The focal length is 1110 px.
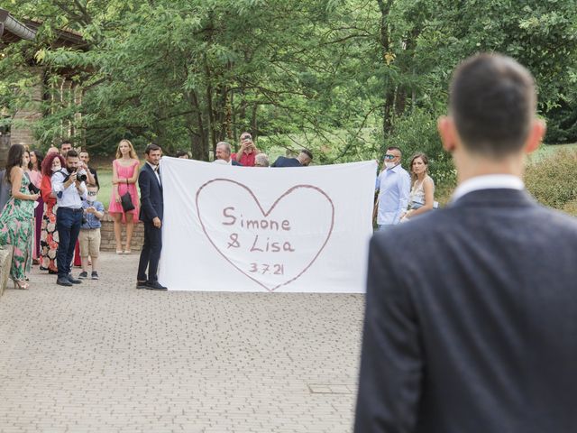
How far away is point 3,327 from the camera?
1133 centimetres

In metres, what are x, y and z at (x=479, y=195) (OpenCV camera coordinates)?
(0.44, -0.05, 2.54)

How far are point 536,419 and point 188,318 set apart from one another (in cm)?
990

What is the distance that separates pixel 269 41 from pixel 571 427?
19404 mm

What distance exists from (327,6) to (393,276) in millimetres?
18104

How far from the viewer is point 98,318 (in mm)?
12055

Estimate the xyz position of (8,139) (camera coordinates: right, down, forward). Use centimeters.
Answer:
(-667, -184, 2650)

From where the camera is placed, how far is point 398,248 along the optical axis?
249 cm

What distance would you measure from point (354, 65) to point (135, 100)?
4.64m

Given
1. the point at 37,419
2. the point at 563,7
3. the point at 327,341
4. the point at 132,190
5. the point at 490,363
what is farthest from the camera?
the point at 132,190

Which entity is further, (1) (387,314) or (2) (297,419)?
(2) (297,419)

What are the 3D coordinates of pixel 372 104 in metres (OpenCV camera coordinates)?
(1.81, -2.41, 23.89)

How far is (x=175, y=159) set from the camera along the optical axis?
14.1 metres

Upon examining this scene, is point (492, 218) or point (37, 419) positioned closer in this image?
point (492, 218)

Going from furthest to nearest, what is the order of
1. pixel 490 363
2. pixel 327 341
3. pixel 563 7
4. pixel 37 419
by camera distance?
pixel 563 7 > pixel 327 341 > pixel 37 419 > pixel 490 363

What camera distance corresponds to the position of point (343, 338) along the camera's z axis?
10922 millimetres

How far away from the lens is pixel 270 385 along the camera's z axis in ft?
28.4

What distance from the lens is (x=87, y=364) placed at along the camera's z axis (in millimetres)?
9422

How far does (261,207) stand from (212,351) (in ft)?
13.4

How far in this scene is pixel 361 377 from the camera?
8.41 ft

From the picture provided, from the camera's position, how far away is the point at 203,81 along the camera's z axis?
2094cm

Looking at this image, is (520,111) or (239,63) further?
(239,63)

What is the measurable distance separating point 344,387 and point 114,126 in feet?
50.9
